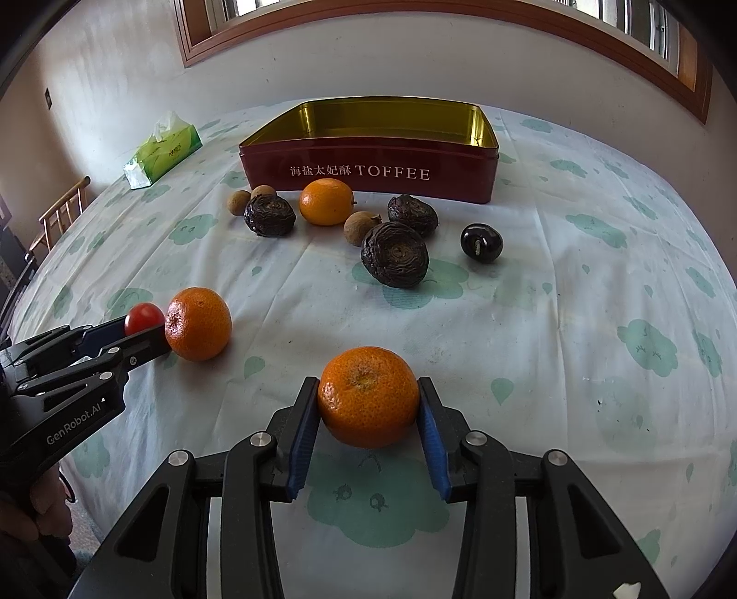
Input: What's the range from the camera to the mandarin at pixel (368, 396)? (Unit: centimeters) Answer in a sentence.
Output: From the lens, the mandarin at pixel (368, 396) is about 9.7 centimeters away.
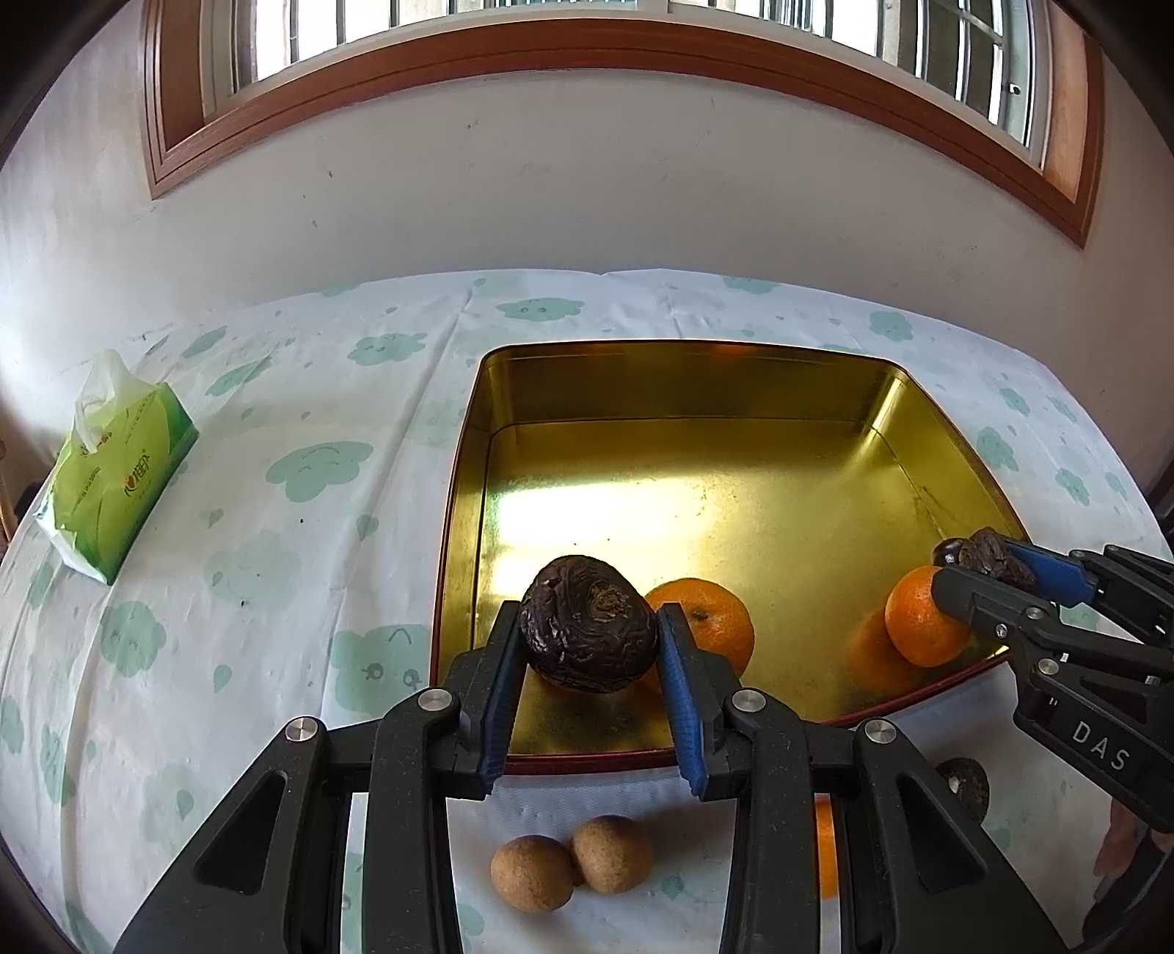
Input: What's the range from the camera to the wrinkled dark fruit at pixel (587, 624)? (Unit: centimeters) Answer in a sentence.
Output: From the lens, the wrinkled dark fruit at pixel (587, 624) is about 10.1 centimeters away.
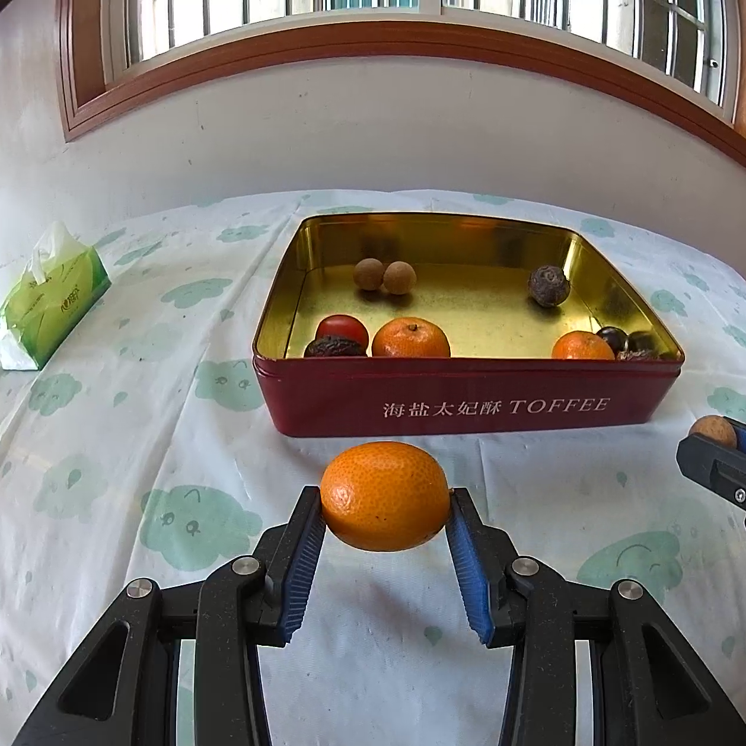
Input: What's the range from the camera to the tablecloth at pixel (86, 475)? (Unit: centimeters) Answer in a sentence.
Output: From the lens, the tablecloth at pixel (86, 475) is about 15.9 centimeters away.
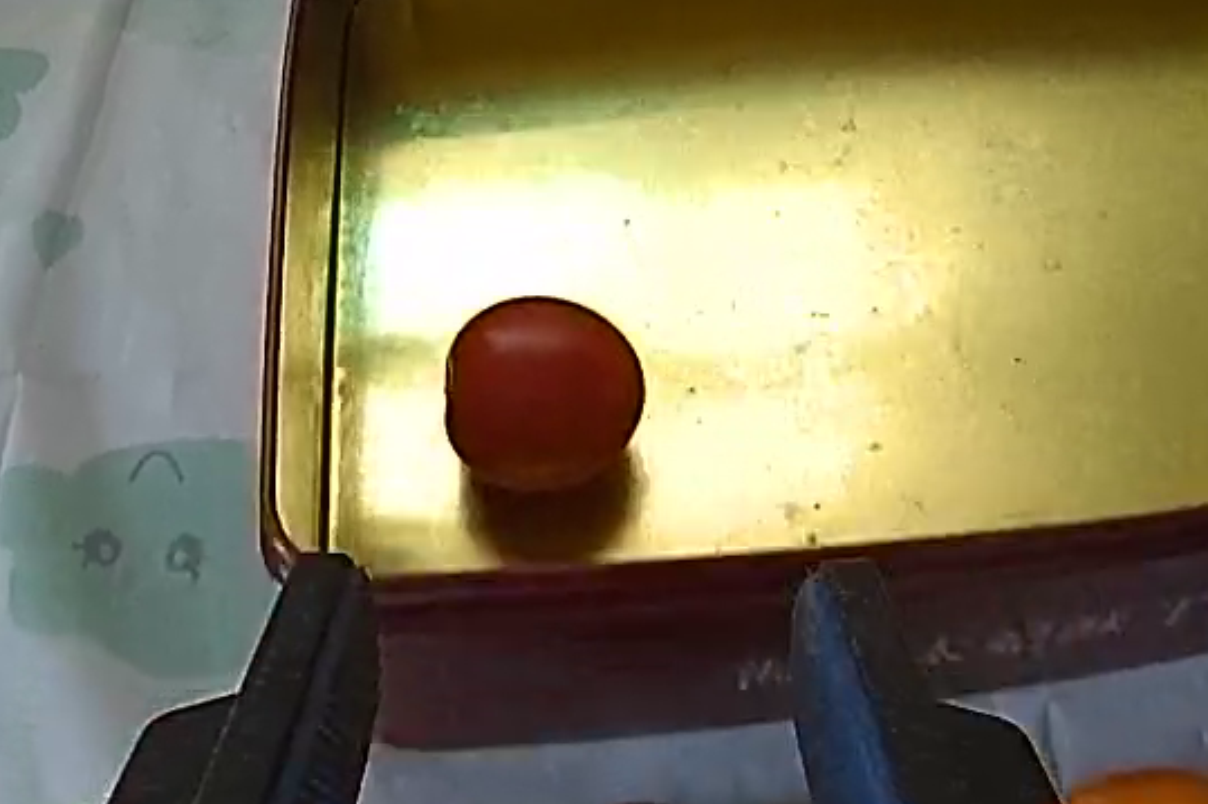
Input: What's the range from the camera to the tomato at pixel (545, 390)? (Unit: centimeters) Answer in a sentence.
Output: From the lens, the tomato at pixel (545, 390) is about 20.4 centimeters away.
